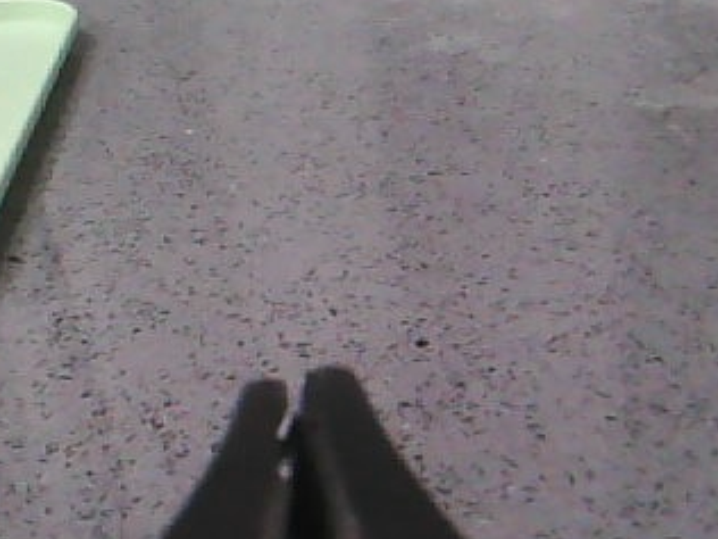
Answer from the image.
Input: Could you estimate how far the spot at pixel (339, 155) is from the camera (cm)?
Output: 37.8 cm.
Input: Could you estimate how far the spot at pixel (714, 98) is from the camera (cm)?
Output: 40.6 cm.
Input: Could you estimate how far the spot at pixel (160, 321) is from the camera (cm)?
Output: 29.4 cm.
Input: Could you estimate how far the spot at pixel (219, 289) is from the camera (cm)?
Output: 30.6 cm.
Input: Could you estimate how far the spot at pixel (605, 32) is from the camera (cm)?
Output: 47.2 cm.
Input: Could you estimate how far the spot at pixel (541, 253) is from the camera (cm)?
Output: 31.8 cm.
